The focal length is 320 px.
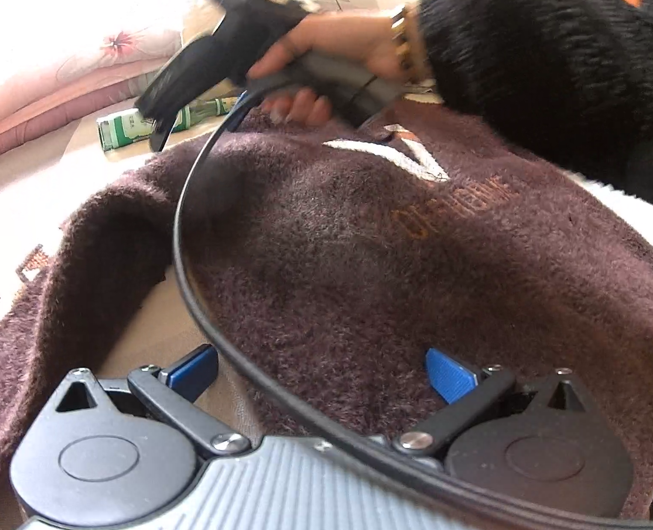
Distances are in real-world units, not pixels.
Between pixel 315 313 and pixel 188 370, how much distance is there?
73 mm

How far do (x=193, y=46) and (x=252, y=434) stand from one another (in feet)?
0.753

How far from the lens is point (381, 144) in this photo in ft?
1.044

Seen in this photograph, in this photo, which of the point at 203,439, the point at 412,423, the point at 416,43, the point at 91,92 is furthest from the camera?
the point at 91,92

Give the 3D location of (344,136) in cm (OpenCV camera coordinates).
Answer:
(2.0, -14.0, 32.7)

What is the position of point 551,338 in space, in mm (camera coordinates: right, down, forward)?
(133, 43, 150)

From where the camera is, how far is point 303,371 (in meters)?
0.135

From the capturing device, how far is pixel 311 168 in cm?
26.7

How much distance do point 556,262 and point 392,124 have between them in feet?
0.842

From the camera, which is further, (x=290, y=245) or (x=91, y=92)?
(x=91, y=92)

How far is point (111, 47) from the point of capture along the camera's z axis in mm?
401

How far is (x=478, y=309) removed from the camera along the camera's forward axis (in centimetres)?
16.7

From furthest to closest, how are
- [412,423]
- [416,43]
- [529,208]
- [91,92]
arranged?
[91,92] > [529,208] > [416,43] > [412,423]

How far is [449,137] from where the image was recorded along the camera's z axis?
35.2 centimetres

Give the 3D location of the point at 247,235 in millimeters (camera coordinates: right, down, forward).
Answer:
(-49, -19, 196)

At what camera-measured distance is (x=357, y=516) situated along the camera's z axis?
3.9cm

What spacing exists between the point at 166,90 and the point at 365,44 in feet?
0.455

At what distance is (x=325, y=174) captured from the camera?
26.1 cm

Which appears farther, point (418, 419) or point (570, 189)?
point (570, 189)

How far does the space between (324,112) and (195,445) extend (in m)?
0.204

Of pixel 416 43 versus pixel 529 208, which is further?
pixel 529 208

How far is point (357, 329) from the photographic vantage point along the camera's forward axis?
6.04 inches

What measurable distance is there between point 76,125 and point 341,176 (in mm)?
562
